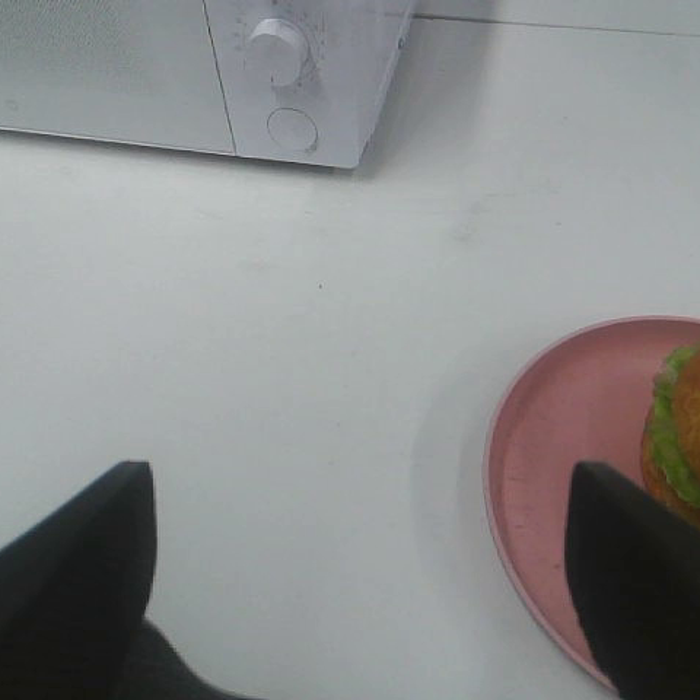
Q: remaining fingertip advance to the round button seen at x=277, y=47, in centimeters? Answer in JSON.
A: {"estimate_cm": 36.9}
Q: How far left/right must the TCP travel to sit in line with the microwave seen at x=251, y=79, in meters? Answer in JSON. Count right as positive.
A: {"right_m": -0.065}
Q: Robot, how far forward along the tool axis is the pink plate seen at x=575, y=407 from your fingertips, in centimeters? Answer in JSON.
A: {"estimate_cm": 25.4}
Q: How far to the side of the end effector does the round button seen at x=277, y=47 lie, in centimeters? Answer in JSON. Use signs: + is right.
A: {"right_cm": -4.4}
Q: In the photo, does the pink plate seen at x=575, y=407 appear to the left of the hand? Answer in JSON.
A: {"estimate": false}
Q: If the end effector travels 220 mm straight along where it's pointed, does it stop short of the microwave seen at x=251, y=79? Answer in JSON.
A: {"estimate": true}
